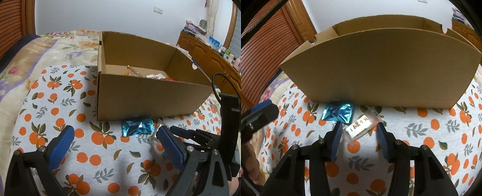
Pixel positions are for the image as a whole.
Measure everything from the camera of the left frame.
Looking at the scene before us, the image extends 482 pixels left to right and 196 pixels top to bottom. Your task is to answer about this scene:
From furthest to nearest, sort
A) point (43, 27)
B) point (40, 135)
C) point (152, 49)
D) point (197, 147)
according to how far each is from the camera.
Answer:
point (43, 27) > point (152, 49) > point (40, 135) > point (197, 147)

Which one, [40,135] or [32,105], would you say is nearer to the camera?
[40,135]

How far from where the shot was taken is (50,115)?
19.3cm

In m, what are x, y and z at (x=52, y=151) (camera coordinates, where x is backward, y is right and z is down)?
(-0.062, -0.055, 0.043)

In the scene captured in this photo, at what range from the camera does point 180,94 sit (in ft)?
0.590

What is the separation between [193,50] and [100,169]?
1.918 meters

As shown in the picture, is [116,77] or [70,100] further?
[70,100]

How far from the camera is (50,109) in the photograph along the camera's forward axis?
0.203 m

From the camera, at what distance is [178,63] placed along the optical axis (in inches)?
13.69

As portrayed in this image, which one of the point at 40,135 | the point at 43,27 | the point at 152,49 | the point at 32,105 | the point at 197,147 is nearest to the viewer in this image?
the point at 197,147

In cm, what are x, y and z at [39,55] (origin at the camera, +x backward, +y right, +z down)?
(-34.2, -37.3, -19.6)

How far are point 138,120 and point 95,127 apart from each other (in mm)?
94

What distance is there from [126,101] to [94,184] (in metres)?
0.158

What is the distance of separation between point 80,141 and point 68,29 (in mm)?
1710

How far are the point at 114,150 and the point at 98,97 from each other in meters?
0.106

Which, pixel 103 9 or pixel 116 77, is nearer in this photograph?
pixel 116 77

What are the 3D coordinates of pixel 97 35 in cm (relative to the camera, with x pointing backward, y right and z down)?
(-69.6, -18.0, -49.0)

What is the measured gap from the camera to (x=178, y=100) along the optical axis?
20.0 centimetres

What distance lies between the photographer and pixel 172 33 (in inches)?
58.67

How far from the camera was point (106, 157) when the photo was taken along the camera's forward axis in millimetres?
167

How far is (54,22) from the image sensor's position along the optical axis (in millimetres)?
1038

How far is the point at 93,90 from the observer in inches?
10.76

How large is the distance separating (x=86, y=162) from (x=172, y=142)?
148mm
